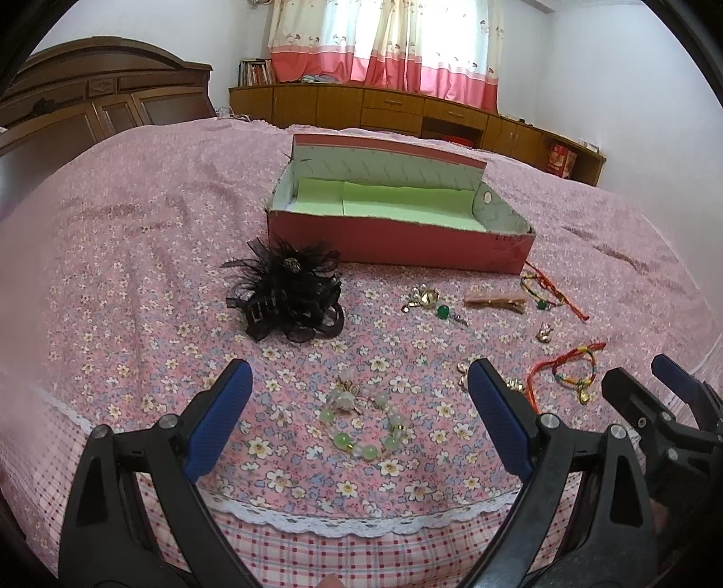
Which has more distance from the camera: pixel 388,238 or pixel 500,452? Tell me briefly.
It would be pixel 388,238.

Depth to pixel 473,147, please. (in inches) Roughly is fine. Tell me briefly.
Around 88 inches.

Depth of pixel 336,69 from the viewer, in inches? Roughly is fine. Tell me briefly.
77 inches or so.

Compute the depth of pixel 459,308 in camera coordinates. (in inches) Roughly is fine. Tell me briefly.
Estimated at 9 inches.

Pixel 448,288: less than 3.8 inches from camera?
No.

